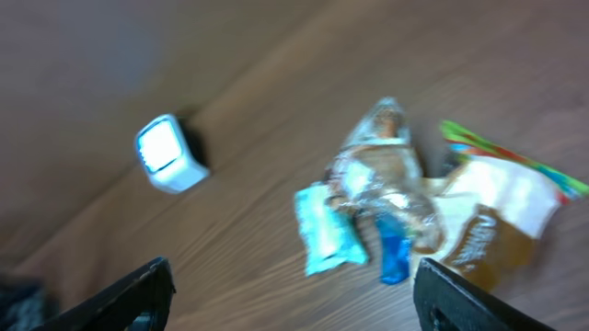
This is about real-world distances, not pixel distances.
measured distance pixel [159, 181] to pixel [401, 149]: 432 mm
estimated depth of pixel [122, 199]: 703 mm
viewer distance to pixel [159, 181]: 551 mm
